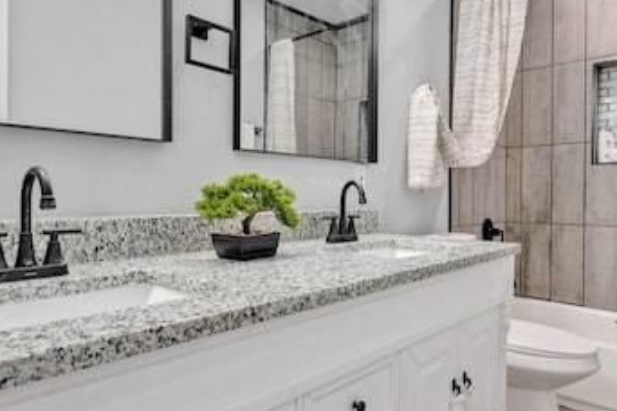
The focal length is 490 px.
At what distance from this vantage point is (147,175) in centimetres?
130

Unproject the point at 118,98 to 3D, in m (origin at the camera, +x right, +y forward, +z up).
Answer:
(-0.48, 1.23, 0.27)

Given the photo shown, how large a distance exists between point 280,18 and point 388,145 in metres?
0.79

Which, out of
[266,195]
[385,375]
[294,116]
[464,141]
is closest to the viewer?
[385,375]

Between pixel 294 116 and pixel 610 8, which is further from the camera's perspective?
pixel 610 8

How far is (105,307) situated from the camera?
3.23 ft

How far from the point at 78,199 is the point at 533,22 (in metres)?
2.99

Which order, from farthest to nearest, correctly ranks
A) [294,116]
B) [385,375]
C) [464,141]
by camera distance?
1. [464,141]
2. [294,116]
3. [385,375]

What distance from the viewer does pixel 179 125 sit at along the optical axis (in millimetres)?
1371

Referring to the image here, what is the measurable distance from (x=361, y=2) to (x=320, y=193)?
819 mm

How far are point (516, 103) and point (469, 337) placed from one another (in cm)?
216

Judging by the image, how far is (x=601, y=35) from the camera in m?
2.83

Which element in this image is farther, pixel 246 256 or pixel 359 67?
pixel 359 67

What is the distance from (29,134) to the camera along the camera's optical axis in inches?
42.9

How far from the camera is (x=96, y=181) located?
3.96ft

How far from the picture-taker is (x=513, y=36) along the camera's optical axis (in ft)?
7.96

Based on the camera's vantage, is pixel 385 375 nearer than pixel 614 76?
Yes

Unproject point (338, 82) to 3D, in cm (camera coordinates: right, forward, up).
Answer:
(12, 191, 48)

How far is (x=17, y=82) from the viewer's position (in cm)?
106

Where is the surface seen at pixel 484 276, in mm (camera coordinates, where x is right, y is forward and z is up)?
(553, 1551, -224)

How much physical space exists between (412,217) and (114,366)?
1895mm

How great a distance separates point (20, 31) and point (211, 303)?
79 cm

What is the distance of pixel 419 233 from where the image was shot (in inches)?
94.5
